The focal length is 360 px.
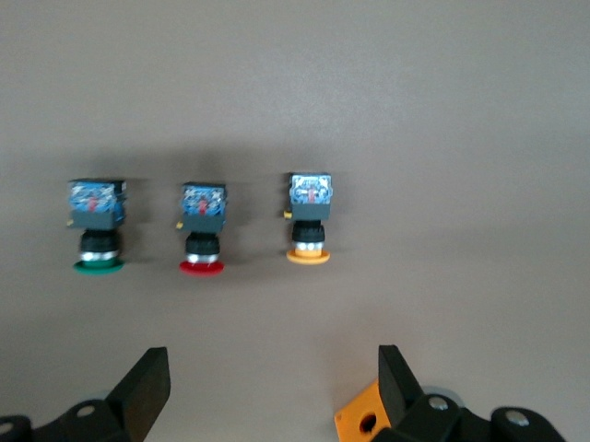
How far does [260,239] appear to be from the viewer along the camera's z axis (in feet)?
1.099

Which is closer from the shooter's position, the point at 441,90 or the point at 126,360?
the point at 441,90

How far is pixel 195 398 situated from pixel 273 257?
0.174 meters

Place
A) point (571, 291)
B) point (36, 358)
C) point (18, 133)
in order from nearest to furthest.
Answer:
point (18, 133) → point (36, 358) → point (571, 291)

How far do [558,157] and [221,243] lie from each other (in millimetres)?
332

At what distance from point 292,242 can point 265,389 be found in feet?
0.557

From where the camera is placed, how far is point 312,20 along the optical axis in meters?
0.293

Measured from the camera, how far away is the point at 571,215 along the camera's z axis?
0.355 m

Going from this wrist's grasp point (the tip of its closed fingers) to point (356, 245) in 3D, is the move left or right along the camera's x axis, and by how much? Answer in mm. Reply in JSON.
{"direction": "right", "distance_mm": 68}

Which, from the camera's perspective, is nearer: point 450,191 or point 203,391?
point 450,191

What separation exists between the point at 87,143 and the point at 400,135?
273mm

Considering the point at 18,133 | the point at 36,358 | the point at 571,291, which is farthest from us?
the point at 571,291

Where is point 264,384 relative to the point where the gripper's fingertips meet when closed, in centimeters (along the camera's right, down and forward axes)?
(-2.4, 11.0, 20.9)

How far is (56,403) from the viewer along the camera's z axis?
0.357 meters

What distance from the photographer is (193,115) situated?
303mm

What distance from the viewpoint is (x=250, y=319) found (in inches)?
13.90

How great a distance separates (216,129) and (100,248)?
140 millimetres

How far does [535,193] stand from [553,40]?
0.450 ft

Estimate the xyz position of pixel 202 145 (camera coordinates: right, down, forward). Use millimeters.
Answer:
(-82, -67, 310)

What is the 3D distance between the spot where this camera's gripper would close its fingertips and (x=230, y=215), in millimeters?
183

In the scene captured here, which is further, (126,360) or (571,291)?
(571,291)

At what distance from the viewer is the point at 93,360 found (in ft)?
1.146

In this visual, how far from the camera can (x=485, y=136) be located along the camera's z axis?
32.9 cm

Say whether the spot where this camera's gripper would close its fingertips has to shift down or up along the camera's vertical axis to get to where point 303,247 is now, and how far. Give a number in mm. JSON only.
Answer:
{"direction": "up", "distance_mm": 38}

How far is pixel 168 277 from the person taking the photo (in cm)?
33.6

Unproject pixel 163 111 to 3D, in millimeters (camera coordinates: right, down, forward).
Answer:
(-113, -94, 300)

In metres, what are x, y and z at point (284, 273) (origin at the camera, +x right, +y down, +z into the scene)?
(-0.012, 0.049, 0.345)
